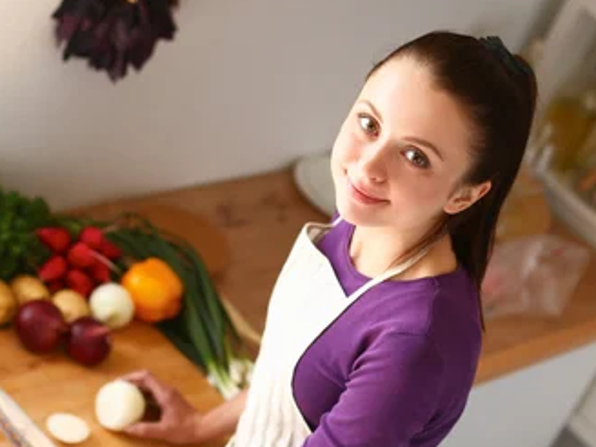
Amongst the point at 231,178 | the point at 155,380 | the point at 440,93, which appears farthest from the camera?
the point at 231,178

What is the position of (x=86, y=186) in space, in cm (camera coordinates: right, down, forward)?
(-38, -7, 239)

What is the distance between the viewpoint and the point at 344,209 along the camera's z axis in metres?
1.52

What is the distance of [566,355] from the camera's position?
2.69 metres

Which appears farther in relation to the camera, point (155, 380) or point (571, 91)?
point (571, 91)

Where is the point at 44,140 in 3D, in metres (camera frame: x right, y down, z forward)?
(-0.43, -0.14, 2.25)

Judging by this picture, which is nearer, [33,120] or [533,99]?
[533,99]

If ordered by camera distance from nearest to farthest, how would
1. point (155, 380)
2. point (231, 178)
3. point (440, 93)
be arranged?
point (440, 93) → point (155, 380) → point (231, 178)

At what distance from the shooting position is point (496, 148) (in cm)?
146

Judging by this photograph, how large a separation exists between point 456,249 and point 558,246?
3.83 feet

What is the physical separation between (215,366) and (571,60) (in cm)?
119

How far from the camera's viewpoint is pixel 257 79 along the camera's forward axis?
2513 millimetres

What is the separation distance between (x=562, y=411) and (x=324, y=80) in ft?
2.95

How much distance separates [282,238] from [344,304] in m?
0.94

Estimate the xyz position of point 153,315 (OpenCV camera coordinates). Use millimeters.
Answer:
(-236, 150, 2180)

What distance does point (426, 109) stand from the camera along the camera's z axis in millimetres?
1443

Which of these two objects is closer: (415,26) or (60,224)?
(60,224)

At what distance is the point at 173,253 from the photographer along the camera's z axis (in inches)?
88.5

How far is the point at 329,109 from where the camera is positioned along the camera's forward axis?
273 centimetres

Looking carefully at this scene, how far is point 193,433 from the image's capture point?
2.00 meters

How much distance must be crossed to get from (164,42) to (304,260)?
0.70m

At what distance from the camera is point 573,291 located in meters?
2.69

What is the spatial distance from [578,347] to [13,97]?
1.24 metres
